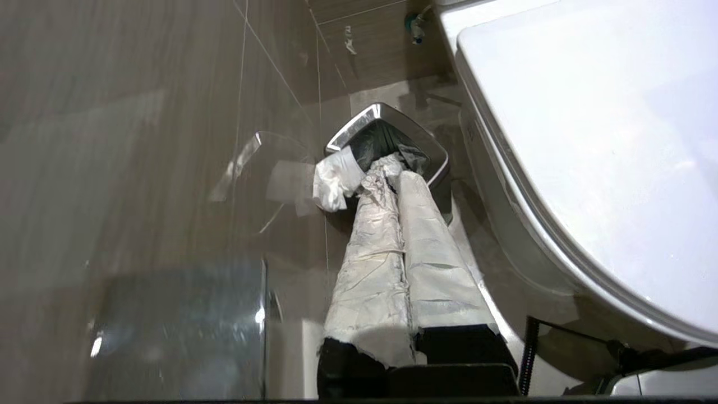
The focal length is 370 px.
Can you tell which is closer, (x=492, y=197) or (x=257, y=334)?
(x=257, y=334)

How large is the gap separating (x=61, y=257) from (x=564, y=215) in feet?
1.529

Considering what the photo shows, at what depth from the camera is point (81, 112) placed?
227mm

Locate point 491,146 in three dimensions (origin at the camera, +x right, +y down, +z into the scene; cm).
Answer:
(18.9, -8.9, 53.3)

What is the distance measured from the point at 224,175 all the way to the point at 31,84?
0.190m

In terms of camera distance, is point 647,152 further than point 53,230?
Yes

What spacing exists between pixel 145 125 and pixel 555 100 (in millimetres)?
478

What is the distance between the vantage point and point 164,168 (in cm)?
29.4

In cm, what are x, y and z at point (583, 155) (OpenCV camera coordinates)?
(27.3, -6.4, 44.7)

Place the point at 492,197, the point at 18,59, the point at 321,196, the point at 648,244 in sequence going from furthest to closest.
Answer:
the point at 492,197 > the point at 321,196 > the point at 648,244 > the point at 18,59

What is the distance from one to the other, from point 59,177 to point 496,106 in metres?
0.482

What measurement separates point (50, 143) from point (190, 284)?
0.368ft

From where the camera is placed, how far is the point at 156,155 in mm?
288

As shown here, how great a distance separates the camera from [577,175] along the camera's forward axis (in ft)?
1.443

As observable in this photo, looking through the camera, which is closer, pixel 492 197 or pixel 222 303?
pixel 222 303

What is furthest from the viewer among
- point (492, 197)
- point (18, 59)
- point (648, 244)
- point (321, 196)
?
point (492, 197)

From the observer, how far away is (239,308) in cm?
20.7

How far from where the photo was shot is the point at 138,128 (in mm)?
273

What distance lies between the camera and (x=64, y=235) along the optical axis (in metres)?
0.205

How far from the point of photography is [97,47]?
0.813 ft

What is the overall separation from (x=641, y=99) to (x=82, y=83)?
57.9cm

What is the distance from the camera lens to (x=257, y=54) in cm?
52.3

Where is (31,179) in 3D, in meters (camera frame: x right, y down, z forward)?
(-0.176, -0.015, 0.192)
